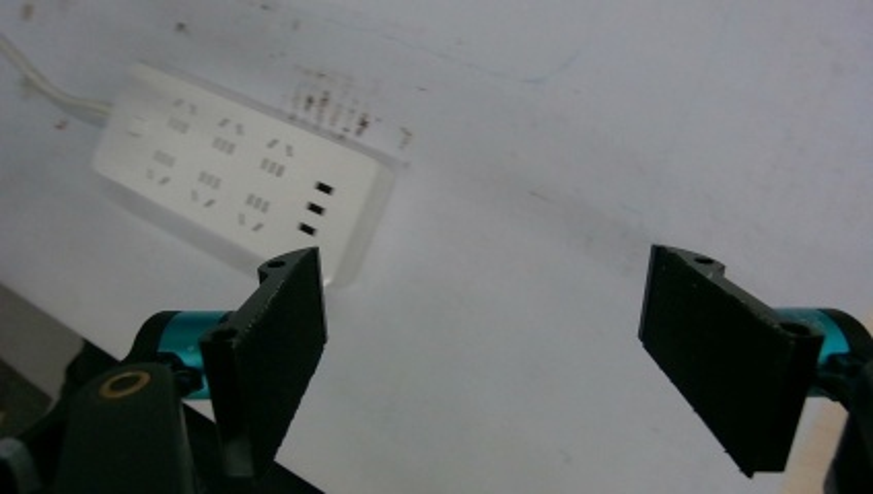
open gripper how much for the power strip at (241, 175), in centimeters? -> 8.6 centimeters
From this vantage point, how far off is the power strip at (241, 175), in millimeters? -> 295 millimeters
